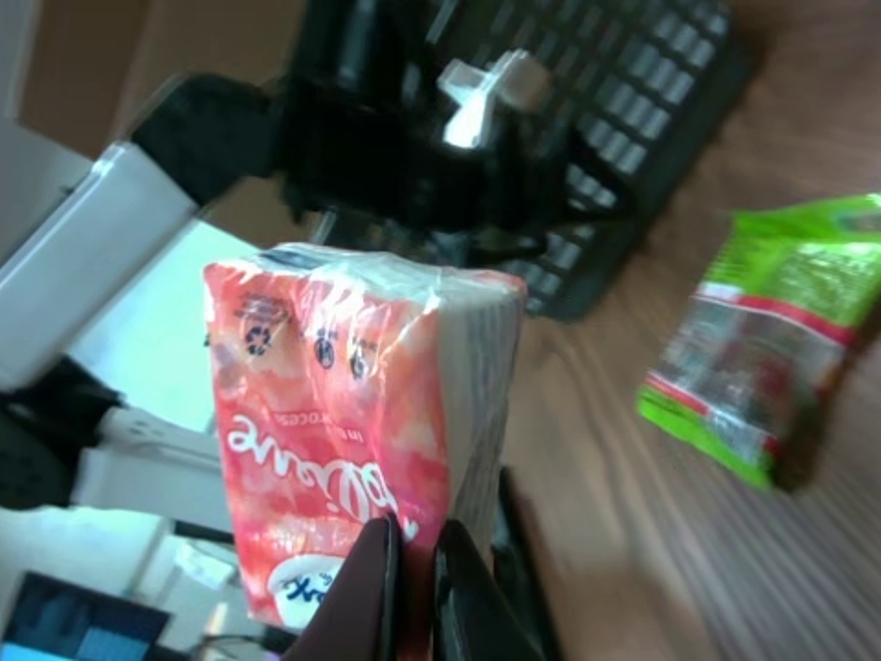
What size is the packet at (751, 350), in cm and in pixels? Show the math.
True size: about 17.1 cm
Endpoints: (695, 444), (845, 198)
Apparent size = sqrt((845 - 695)^2 + (444 - 198)^2) = 288 px
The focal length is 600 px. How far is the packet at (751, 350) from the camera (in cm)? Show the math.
Depth = focal length * true size / apparent size = 600 * 17.1 / 288 = 35.6 cm
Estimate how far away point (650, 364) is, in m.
0.487
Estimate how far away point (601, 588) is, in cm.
42.8
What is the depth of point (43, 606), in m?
2.127
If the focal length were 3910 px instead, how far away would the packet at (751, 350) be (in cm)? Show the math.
Depth = focal length * true size / apparent size = 3910 * 17.1 / 288 = 232.2 cm
